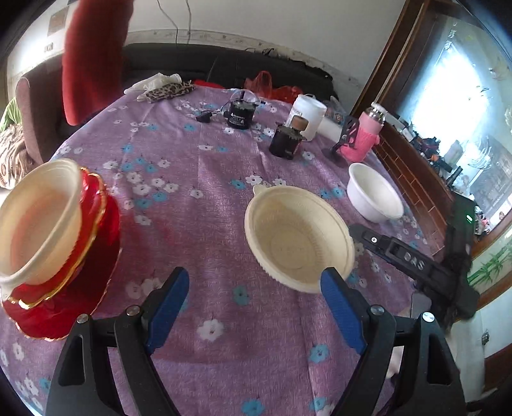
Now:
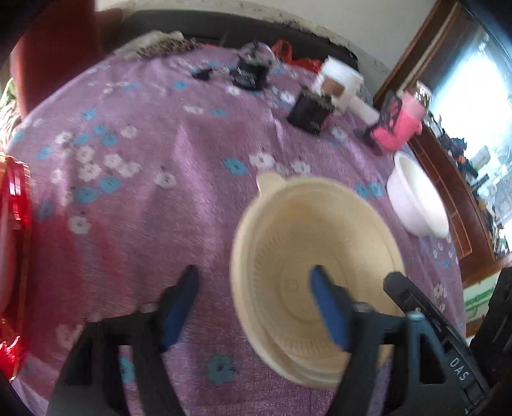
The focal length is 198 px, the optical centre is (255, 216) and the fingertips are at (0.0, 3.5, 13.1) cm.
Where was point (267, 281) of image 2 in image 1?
[263, 243]
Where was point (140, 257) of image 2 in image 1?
[188, 235]
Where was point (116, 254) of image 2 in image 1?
[173, 235]
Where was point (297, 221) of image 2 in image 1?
[277, 210]
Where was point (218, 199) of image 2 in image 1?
[230, 203]
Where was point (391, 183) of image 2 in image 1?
[349, 187]
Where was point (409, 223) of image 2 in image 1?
[366, 214]
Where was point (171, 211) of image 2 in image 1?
[203, 211]
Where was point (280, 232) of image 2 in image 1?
[268, 218]
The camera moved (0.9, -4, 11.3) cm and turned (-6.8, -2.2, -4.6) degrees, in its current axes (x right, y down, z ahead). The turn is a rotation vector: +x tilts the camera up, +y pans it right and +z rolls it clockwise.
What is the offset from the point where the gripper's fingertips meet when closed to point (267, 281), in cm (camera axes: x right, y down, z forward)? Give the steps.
Same point in image 1: (263, 243)
Lens distortion: small
With the camera's turn undone = (263, 243) rotated by (6.8, 2.2, 4.6) degrees = (269, 220)
Shift in y = 220 - 281 = -61 px
Pixels from centre = 220 - 216 = 4 px
Depth = (focal length · move down - pixels from centre · move ahead) / shift = (198 · (-4) - 4 · 11.3) / (-61) = (-792 - 45.2) / (-61) = -837.2 / (-61) = 13.7 cm
Right of the camera ≈ 0.9 cm
Down from the camera ≈ 4.7 cm
From the fingertips = (right, down, depth) - fingertips = (0.9, 4.7, 13.7) - (0.0, 3.5, 13.1) = (0.9, 1.2, 0.6) cm
Is that point where the fingertips would close? maybe
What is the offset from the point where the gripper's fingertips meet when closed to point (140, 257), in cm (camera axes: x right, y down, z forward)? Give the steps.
Same point in image 1: (188, 235)
Lens distortion: too large to triangulate
Estimated depth ≈ 12.1 cm
Right of the camera ≈ -8.2 cm
Down from the camera ≈ 2.9 cm
From the fingertips = (right, down, depth) - fingertips = (-8.2, 2.9, 12.1) - (0.0, 3.5, 13.1) = (-8.2, -0.6, -1.0) cm
Is that point where the fingertips would close? no
